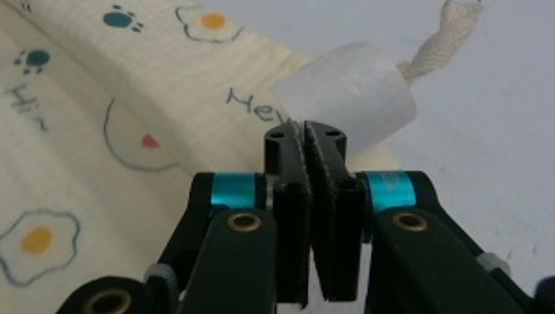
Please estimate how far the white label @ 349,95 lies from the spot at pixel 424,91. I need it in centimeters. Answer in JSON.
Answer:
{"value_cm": 7.5}
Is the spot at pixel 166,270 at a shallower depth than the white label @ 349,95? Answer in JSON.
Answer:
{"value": true}
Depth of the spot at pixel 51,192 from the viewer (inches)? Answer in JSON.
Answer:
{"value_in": 5.9}
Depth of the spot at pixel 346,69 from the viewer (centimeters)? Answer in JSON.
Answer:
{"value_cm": 13.0}
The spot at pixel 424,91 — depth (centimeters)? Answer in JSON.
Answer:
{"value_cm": 18.7}
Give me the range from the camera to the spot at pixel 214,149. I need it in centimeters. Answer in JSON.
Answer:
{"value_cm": 13.7}
